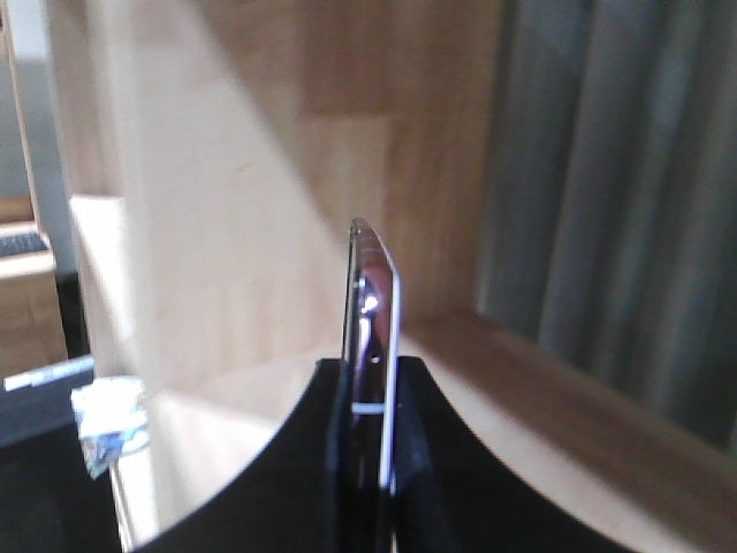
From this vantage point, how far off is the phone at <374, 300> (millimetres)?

About 97mm.

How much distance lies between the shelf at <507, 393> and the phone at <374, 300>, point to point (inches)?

About 14.4in.

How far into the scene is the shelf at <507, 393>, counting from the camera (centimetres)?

About 43.5cm.

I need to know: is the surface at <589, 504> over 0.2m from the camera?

Yes.

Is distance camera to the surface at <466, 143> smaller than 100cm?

Yes.

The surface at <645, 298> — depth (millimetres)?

About 532mm.

